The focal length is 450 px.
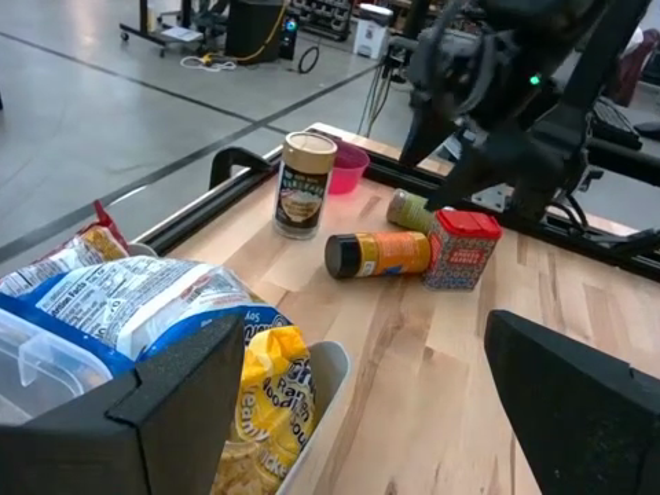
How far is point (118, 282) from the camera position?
0.252 m

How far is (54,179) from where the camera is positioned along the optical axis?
200.2 centimetres

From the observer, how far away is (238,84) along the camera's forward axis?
3.647 meters

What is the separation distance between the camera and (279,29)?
4232mm

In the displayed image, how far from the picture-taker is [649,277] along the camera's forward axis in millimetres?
631

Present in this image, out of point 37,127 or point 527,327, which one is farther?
point 37,127

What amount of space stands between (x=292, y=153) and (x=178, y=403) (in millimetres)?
422

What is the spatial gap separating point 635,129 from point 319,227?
0.966 metres

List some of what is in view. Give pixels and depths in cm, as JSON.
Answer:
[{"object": "upright tan canister", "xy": [304, 184], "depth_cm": 48.8}, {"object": "red box", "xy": [464, 248], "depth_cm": 47.4}, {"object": "pink cup", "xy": [349, 168], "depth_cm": 67.8}]

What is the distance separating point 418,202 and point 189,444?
0.542m

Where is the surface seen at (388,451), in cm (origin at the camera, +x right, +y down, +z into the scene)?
(4.2, 14.9, 32.2)

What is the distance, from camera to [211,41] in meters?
4.056

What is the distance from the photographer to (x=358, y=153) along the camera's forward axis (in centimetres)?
68.2

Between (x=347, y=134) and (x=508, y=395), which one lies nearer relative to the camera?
(x=508, y=395)

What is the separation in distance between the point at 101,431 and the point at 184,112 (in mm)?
3184

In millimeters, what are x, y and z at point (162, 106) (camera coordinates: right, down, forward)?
(-1116, -941, 2960)

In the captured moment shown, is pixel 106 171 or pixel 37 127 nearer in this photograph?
pixel 106 171

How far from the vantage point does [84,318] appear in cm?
23.1
